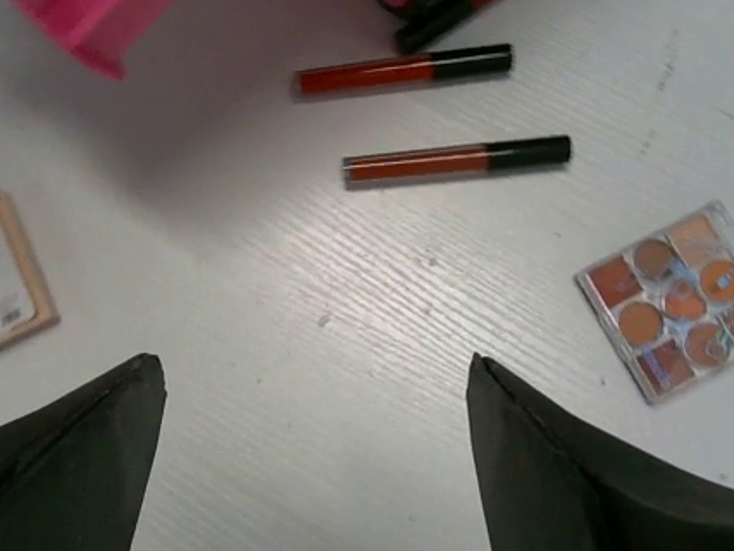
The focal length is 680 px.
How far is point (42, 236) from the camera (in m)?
0.323
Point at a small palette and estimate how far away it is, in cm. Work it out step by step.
Position in the image: (684, 300)
Opposite edges: (650, 236), (725, 368)
Apparent span = sqrt((725 - 650)^2 + (368 - 236)^2) = 152 px
Real span: about 6.5 cm
Distance from the camera = focal length * real span / apparent span = 680 * 6.5 / 152 = 29.1 cm
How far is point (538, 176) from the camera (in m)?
0.312
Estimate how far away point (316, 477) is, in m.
0.294
